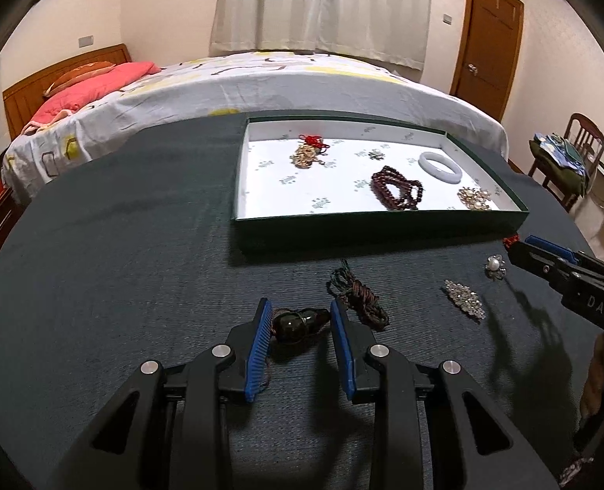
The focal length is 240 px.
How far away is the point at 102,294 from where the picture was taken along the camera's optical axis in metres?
0.138

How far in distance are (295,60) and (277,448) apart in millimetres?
1099

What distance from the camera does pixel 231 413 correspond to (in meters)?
0.101

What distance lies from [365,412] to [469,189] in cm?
27.3

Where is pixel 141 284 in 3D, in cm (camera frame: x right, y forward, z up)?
(-11.9, 14.9, -2.9)

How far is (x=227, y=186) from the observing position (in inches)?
9.09

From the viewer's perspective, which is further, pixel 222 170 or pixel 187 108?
pixel 187 108

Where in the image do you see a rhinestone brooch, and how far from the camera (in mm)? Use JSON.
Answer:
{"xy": [464, 299], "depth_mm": 148}

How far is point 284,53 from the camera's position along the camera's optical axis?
1222mm

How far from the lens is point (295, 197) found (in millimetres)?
222

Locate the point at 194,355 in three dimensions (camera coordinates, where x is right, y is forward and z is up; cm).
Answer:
(-6.3, 12.1, -6.5)

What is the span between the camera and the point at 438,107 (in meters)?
0.473

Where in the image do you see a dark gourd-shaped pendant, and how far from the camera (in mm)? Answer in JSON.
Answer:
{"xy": [300, 324], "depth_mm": 117}

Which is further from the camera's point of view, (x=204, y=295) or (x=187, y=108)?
(x=187, y=108)

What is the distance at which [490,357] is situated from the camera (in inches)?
4.74

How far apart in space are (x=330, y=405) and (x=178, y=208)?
0.670 ft

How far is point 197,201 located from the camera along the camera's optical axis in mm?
214

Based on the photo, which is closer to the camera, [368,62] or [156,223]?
[156,223]

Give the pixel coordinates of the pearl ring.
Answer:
[495, 265]

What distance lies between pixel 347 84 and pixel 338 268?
487 mm

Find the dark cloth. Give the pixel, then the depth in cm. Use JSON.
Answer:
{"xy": [126, 268], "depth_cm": 15.7}
